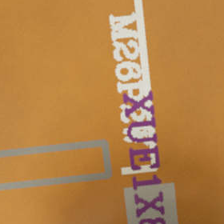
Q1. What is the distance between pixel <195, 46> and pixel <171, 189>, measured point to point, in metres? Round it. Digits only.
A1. 0.07

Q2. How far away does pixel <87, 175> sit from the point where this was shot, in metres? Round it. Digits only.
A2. 0.17

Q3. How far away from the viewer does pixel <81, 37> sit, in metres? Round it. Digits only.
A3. 0.17

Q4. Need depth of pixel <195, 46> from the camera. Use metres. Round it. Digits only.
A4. 0.16

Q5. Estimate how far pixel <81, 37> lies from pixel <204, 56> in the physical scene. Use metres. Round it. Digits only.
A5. 0.06

